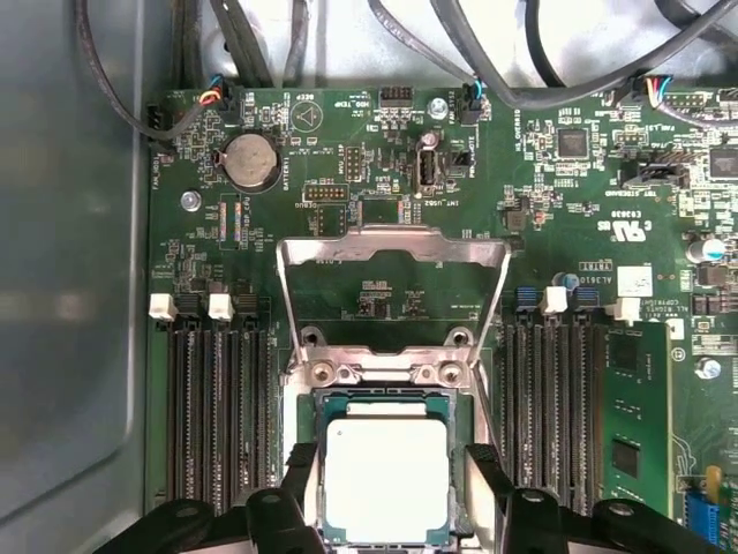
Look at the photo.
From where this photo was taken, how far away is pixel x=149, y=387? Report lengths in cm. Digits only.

17.0

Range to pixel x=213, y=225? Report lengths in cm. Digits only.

17.5

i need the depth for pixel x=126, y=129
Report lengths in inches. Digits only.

6.4

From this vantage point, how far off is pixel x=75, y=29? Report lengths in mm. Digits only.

135

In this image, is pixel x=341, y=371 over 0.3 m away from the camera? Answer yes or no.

No.

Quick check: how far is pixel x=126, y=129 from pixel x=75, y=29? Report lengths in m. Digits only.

0.035

